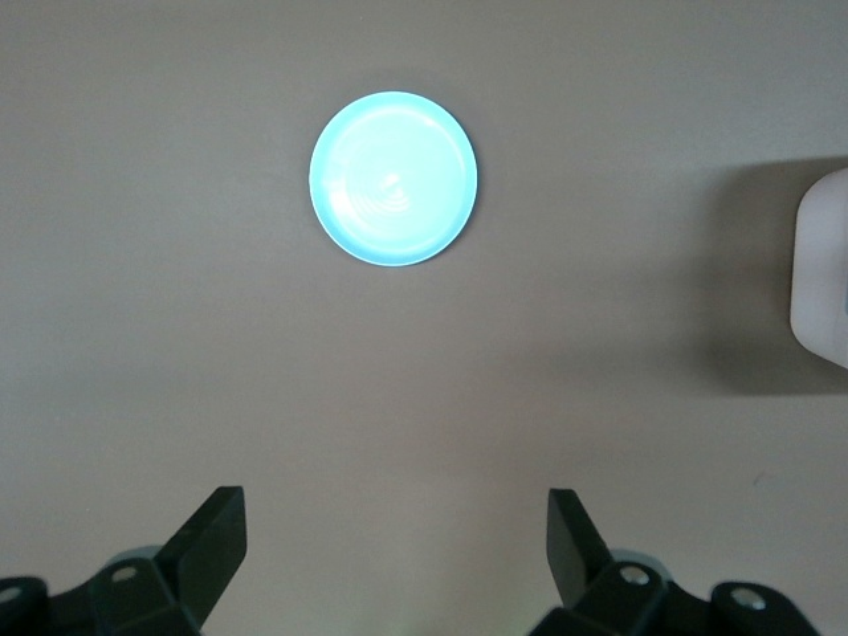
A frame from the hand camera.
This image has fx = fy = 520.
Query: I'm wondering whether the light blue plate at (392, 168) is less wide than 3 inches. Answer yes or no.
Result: no
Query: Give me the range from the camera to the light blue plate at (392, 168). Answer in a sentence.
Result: The distance between the lens and the light blue plate at (392, 168) is 57.0 centimetres.
